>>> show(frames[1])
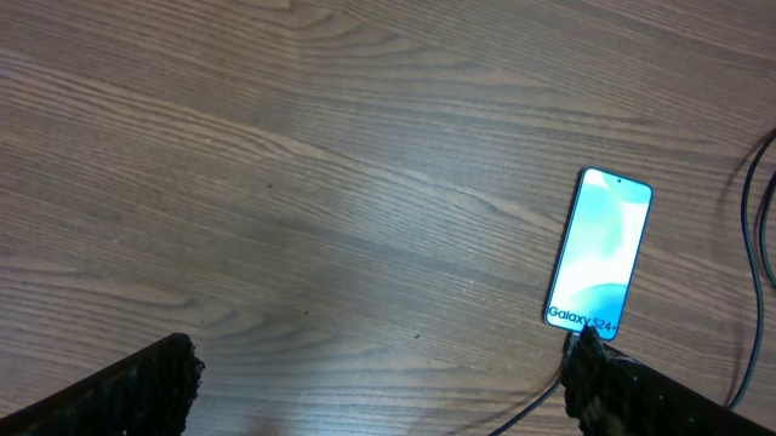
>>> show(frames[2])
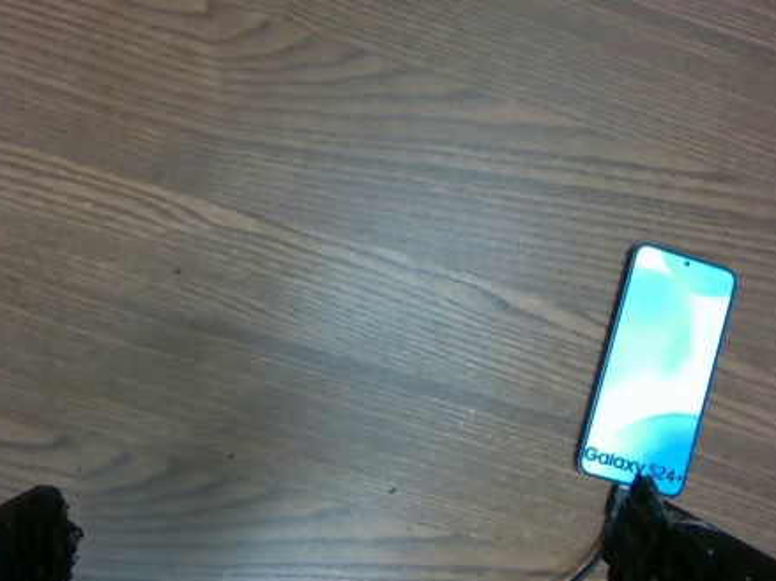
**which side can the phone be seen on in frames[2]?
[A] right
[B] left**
[A]

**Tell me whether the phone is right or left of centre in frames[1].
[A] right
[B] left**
[A]

